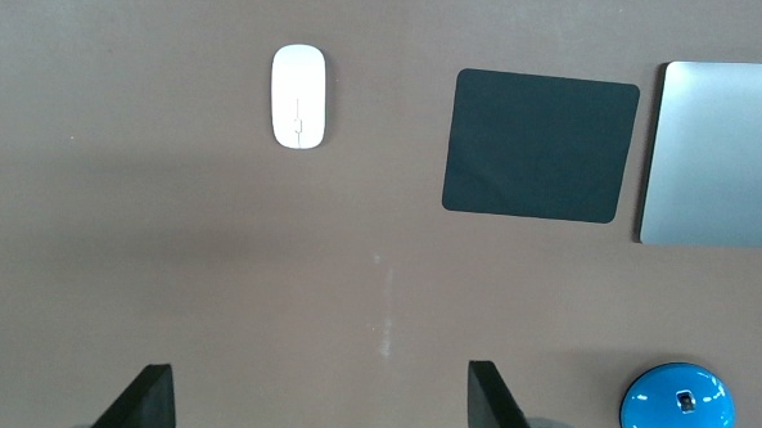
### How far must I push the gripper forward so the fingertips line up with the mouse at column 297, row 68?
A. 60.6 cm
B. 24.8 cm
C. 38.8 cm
C

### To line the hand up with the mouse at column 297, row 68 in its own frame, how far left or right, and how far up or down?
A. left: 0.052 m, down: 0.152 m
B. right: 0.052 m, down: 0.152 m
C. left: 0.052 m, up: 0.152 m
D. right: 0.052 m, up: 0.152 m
C

